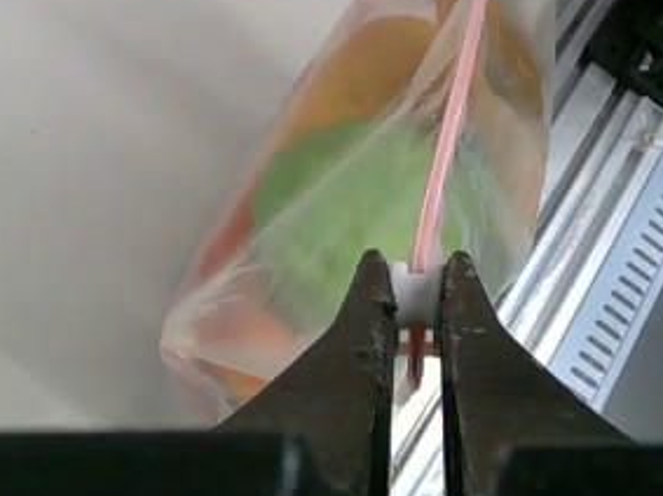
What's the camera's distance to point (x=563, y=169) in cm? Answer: 55.3 centimeters or so.
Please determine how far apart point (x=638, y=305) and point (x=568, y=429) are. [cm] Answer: Somewhere around 48.1 centimeters.
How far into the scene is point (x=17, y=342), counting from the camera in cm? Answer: 45.3 centimeters from the camera.
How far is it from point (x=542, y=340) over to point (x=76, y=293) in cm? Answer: 25.0 centimeters or so.
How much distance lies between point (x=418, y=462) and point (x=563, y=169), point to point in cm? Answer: Straight line: 47.7 centimeters.
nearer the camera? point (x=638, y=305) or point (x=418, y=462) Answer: point (x=418, y=462)
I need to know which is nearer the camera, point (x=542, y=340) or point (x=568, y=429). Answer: Point (x=568, y=429) is in front.
